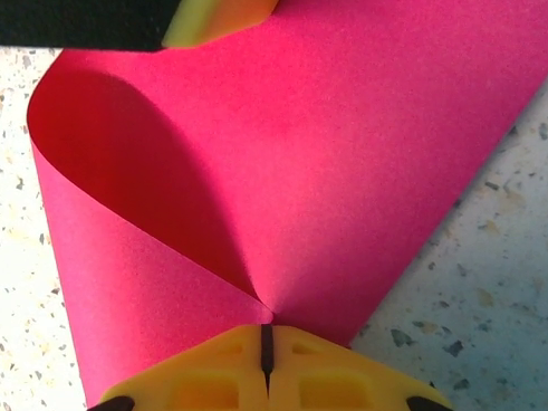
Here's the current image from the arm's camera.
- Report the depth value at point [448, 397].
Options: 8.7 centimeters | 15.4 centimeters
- 8.7 centimeters
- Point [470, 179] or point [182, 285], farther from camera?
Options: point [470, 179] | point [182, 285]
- point [182, 285]
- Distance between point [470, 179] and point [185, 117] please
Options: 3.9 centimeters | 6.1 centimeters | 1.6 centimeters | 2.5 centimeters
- 6.1 centimeters
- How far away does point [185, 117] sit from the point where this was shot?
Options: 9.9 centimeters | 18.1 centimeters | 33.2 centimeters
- 9.9 centimeters
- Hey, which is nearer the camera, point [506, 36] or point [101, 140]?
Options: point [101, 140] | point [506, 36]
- point [506, 36]
